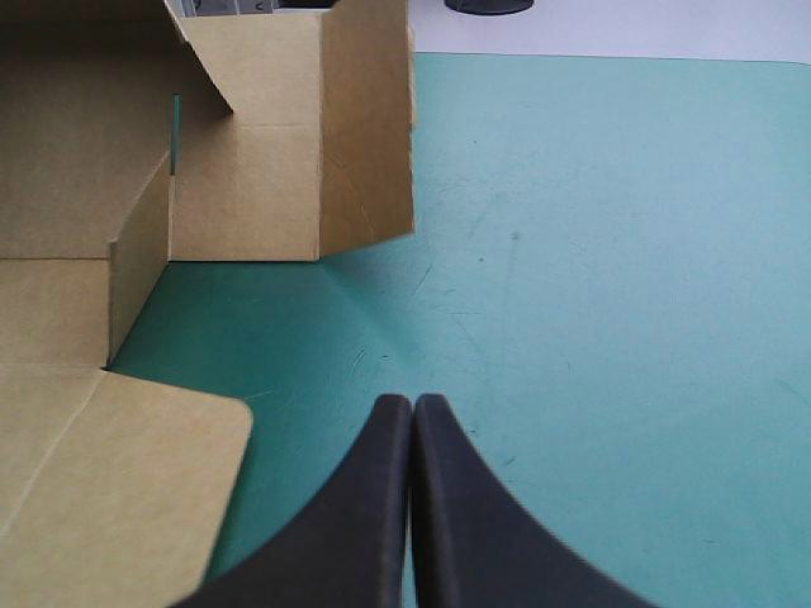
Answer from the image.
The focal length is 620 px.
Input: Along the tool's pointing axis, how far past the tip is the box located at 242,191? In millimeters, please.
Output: 329 millimeters
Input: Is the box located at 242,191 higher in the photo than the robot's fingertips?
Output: yes
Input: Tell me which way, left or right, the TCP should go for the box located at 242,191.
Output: left
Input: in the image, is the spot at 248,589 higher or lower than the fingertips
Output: lower
